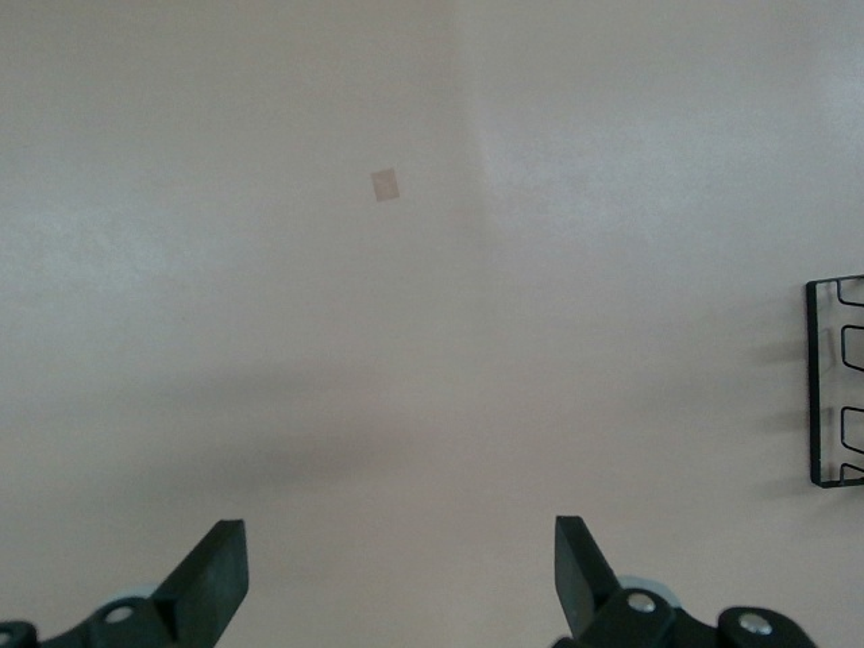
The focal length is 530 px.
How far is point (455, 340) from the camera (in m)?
0.554
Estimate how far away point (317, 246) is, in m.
0.540
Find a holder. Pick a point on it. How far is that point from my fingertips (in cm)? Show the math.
Where the fingertips would meet: pixel (403, 527), depth: about 16.4 cm
Holder: pixel (836, 385), depth: about 56.1 cm
Forward = object depth - fingertip depth = 56.1 - 16.4 = 39.7 cm
Right of the fingertips: about 44.3 cm
Down from the fingertips: about -0.2 cm
Distance = sqrt(forward^2 + right^2 + down^2) = sqrt(39.7^2 + 44.3^2 + (-0.2)^2) = 59.5 cm
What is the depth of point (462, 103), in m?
0.526
